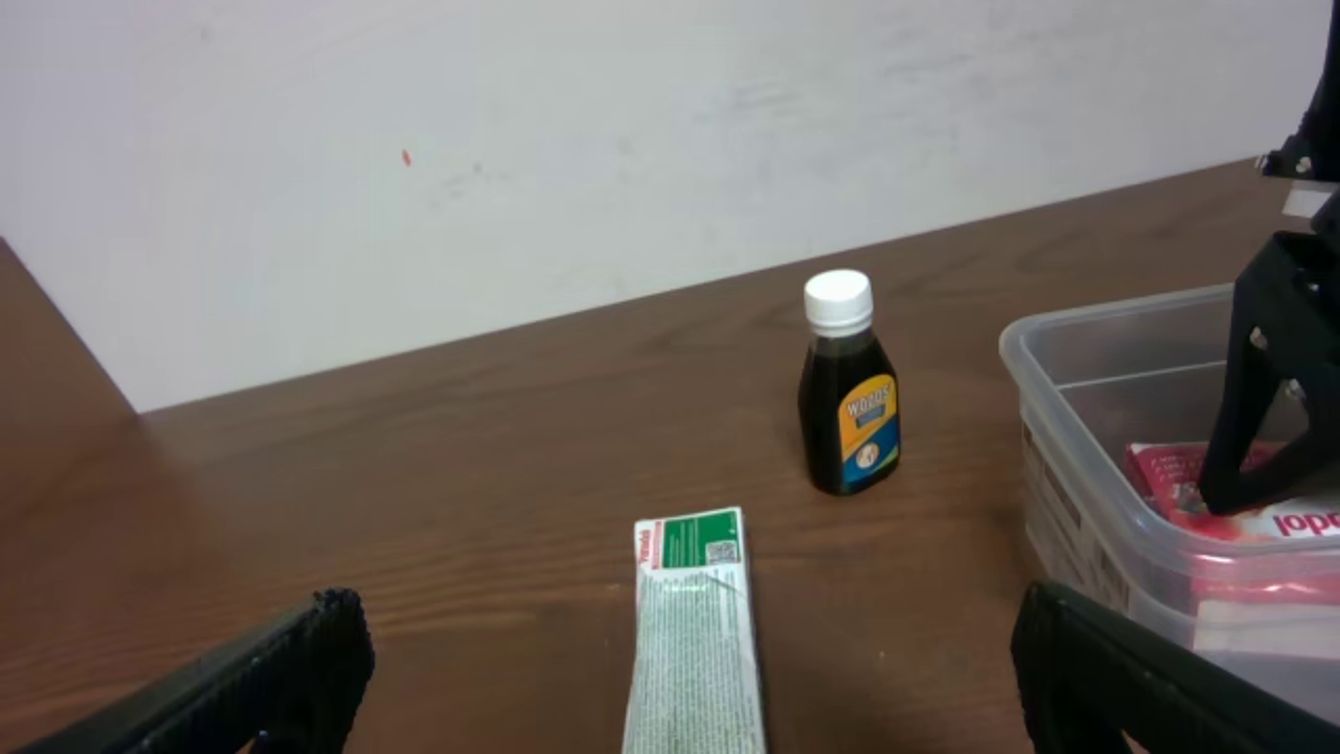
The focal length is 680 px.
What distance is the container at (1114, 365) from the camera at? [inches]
It's roughly 10.8 in from the lens.
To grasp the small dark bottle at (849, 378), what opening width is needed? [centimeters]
Probably around 4.5 cm.
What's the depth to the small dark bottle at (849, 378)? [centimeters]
About 31.5 cm from the camera.
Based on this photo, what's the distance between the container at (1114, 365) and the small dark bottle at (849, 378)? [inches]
About 4.2 in.
